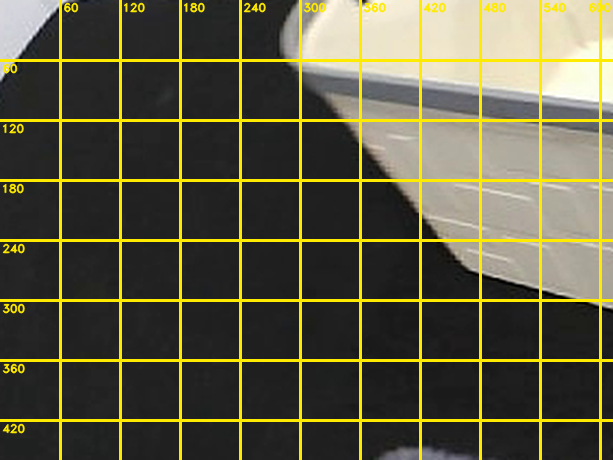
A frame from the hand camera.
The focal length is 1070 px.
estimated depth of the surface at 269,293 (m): 0.785
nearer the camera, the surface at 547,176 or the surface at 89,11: surface at 547,176
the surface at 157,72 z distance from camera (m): 1.054
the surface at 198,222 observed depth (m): 0.878
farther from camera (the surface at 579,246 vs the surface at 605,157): surface at 579,246
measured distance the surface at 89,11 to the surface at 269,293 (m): 0.546
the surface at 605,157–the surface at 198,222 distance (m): 0.450
